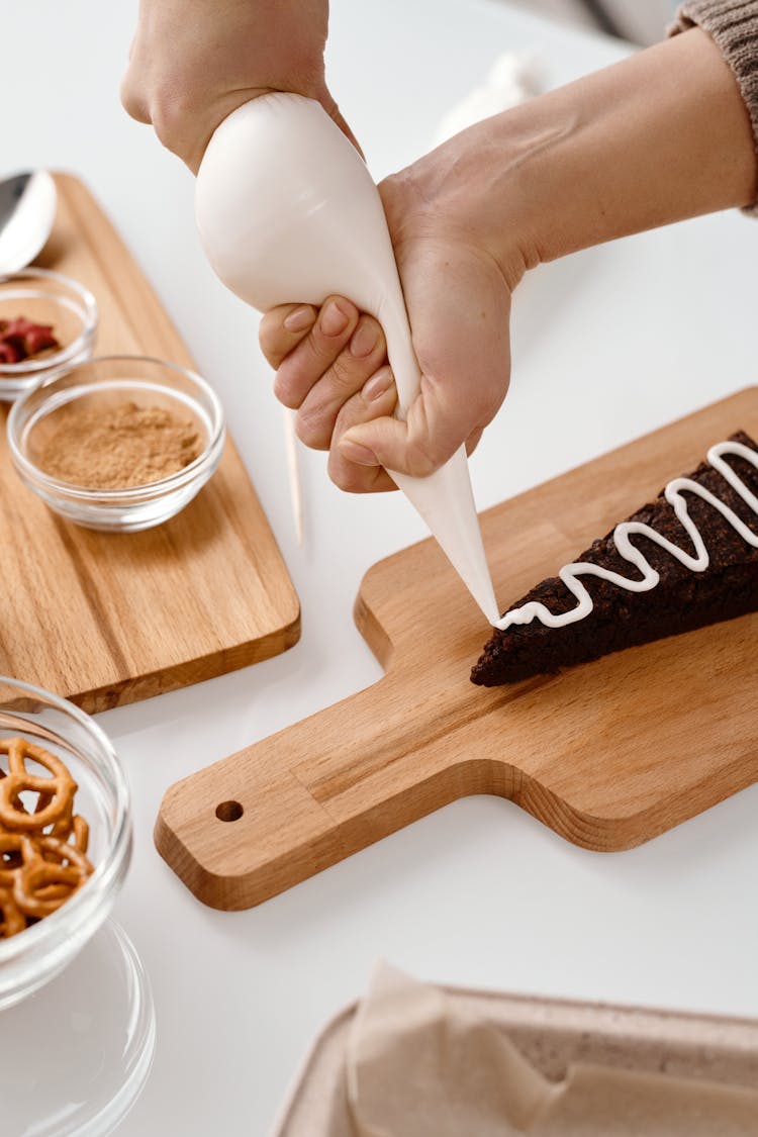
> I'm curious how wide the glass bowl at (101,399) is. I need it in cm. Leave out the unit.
9.1
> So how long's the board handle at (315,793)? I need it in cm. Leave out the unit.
11.7
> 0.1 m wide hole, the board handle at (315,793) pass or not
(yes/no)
Yes.
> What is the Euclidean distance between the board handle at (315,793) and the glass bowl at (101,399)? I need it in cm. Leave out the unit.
23.9
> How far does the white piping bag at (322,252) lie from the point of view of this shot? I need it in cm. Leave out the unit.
73.1
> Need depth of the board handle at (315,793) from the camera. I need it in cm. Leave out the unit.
72.0
